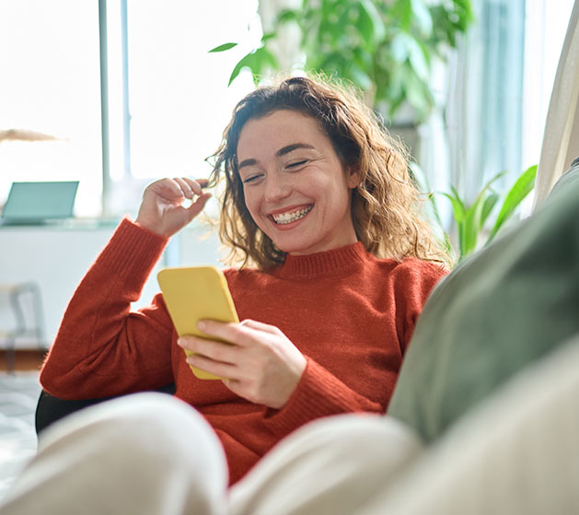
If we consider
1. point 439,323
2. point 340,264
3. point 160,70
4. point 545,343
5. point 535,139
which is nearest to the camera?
point 545,343

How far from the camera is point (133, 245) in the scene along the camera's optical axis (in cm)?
131

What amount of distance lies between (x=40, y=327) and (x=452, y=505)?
4.35 metres

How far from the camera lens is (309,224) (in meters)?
1.28

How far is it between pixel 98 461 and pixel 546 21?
2.53m

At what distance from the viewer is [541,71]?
8.49ft

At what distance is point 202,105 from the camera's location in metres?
4.70

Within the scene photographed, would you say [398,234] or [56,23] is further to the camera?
[56,23]

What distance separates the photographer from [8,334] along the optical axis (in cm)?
390

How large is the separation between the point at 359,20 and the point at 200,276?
166 centimetres

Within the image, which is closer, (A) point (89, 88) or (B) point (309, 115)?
(B) point (309, 115)

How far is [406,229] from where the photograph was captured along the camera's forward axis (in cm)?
143

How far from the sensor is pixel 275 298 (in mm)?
1268

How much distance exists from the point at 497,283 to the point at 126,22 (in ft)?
15.3

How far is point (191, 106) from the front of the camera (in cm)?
471

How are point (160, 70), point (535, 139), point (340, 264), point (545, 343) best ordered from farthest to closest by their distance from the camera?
point (160, 70) > point (535, 139) > point (340, 264) > point (545, 343)

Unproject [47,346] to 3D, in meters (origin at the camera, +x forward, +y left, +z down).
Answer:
(4.36, 1.56, 0.57)

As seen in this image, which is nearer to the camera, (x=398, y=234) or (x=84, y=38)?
(x=398, y=234)

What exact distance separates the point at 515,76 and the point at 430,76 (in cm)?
35

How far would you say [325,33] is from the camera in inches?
99.9

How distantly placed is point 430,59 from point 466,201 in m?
0.60

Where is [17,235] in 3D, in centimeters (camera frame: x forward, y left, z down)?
(431, 172, -14)

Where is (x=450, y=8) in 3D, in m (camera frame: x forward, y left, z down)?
(2.90, -0.69, -1.06)
